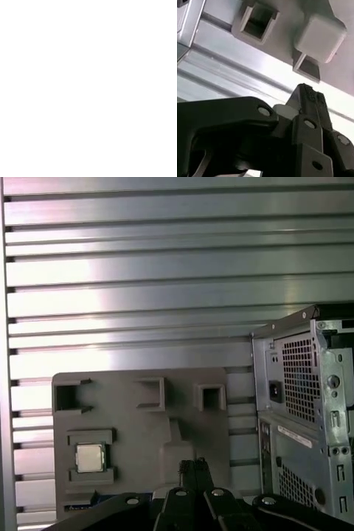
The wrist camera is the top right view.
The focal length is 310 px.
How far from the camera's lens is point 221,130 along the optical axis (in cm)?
9.8

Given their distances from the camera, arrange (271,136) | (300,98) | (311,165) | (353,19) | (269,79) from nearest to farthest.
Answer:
(311,165)
(271,136)
(300,98)
(353,19)
(269,79)

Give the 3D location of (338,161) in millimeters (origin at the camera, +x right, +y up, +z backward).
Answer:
(27, -27, -109)

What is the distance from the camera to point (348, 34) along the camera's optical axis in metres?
0.35

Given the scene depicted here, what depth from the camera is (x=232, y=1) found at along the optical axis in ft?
1.15

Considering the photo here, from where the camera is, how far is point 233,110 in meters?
0.11

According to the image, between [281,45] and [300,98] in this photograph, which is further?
[281,45]

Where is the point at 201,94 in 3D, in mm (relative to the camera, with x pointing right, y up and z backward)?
(-84, -8, -406)

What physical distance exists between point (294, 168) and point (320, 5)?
7.77 inches

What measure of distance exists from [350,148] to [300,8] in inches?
9.67

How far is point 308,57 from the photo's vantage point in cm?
36.1

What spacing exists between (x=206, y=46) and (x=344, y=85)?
174 millimetres

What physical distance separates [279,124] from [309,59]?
24.9cm

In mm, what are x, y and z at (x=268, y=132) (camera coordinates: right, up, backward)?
(1, -17, -114)

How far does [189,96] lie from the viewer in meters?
0.41

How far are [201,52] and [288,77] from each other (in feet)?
0.36

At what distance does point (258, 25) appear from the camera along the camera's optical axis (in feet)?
1.12

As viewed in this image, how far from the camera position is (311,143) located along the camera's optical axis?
107 millimetres

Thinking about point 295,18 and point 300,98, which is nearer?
point 300,98

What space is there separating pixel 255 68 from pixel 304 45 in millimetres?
174

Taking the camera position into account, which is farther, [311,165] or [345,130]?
[345,130]

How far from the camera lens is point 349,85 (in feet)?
1.23

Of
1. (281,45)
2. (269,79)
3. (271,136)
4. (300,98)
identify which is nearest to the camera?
(271,136)
